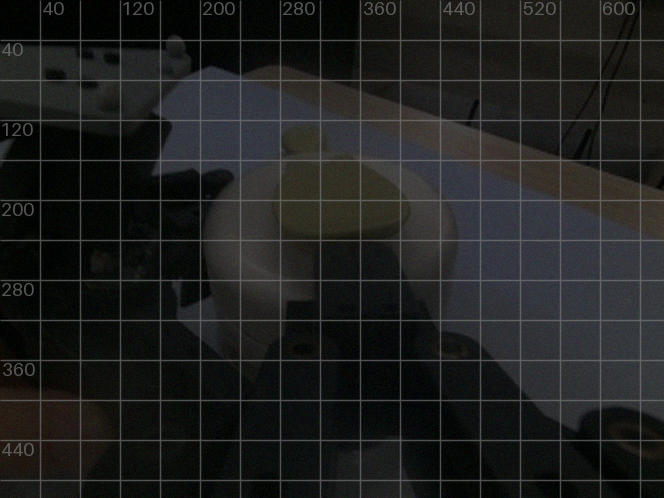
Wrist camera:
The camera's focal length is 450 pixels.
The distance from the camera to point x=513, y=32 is 129 centimetres.
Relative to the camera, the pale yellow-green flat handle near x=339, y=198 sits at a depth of 11 centimetres.
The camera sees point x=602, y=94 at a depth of 124 centimetres.
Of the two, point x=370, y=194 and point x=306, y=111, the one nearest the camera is point x=370, y=194.
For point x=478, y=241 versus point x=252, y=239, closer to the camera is point x=252, y=239.
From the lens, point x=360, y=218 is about 10 centimetres away.
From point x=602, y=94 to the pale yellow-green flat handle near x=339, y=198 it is 140 centimetres.
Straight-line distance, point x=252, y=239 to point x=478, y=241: 22 centimetres.
